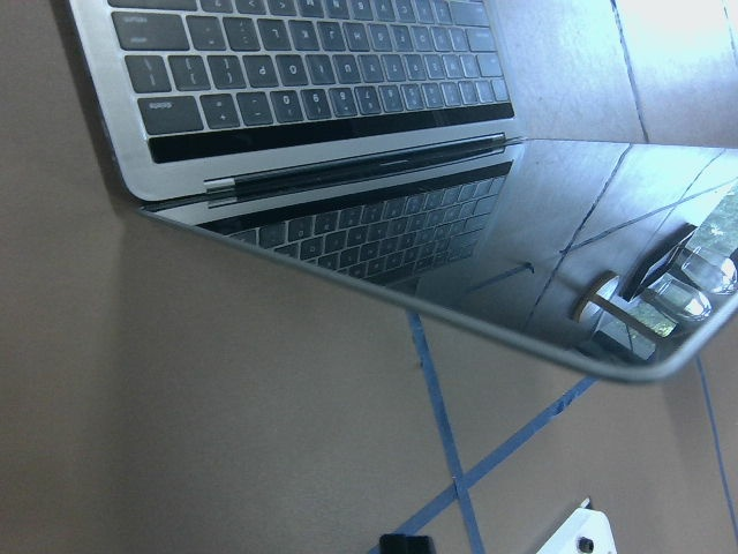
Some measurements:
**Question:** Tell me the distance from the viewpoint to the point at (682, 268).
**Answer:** 138 mm

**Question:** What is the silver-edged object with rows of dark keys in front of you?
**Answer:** It's a laptop.

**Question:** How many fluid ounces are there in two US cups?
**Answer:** There are 16 US fluid ounces in two US cups.

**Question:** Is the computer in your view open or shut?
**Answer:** It's open.

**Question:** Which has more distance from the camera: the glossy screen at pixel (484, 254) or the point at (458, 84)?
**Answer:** The point at (458, 84)

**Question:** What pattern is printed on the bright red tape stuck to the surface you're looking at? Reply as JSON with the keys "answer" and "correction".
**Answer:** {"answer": null, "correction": "The tape on the surface is blue, not red, and it looks plain."}

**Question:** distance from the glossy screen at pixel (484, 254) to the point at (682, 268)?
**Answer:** 50 mm

